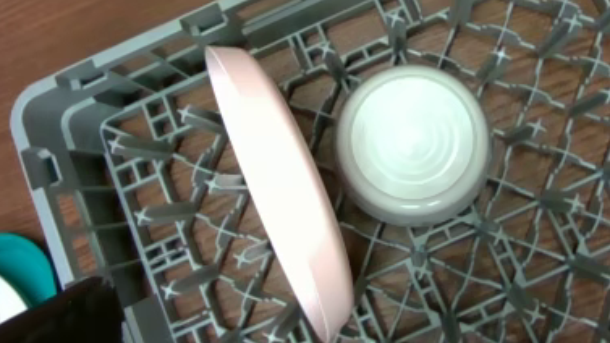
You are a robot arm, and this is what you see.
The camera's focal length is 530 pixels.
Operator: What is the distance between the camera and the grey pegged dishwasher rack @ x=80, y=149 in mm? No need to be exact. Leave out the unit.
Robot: 407
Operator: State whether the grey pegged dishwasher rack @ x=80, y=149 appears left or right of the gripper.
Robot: left
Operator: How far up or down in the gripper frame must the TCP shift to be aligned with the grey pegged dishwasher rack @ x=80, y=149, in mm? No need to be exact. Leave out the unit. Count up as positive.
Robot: -123
